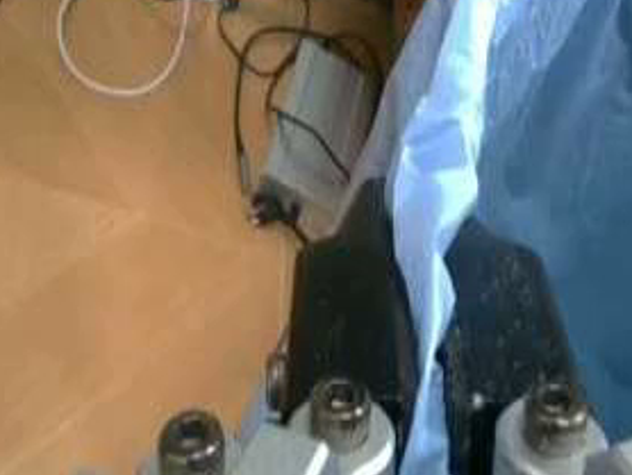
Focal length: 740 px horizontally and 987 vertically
Along the camera's viewing axis, the spot at pixel 626,371 is 8.7 in out.
Between the spot at pixel 242,126 and the spot at pixel 464,119, the one that lies farther from the camera is the spot at pixel 242,126.
The 3D distance between the spot at pixel 564,414 and the spot at pixel 617,360 comes to 6.1 in.
In camera coordinates, the spot at pixel 617,360 has a depth of 8.6 in.
In the real scene, the spot at pixel 435,396 and the spot at pixel 619,155 are separated by 4.3 in, point to point.
From the viewpoint of this photo, the spot at pixel 564,414 is 3.1 in away.
